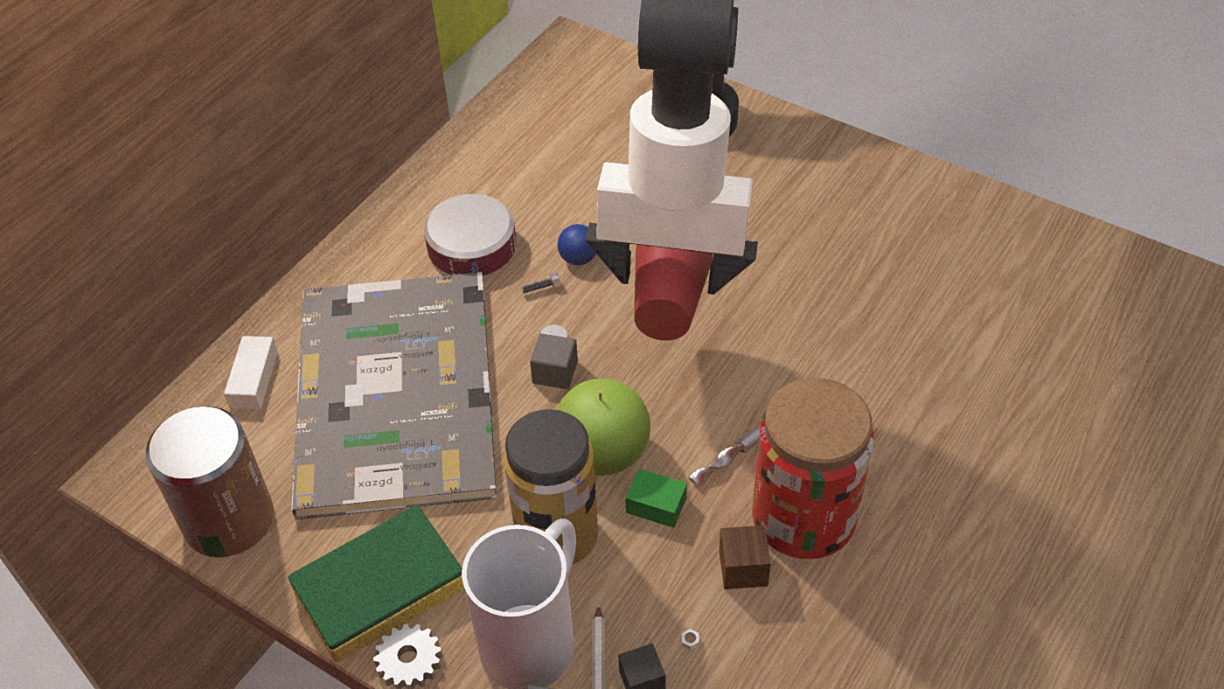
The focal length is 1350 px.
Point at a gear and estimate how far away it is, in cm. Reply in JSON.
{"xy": [402, 645], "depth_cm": 101.3}
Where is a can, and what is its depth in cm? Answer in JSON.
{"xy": [470, 235], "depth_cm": 125.2}
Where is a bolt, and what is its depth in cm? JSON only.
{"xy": [543, 283], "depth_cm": 124.5}
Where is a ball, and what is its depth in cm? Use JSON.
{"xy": [575, 245], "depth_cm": 124.4}
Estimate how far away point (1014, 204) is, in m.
1.309
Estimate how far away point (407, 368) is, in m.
1.178
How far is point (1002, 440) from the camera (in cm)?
113.1
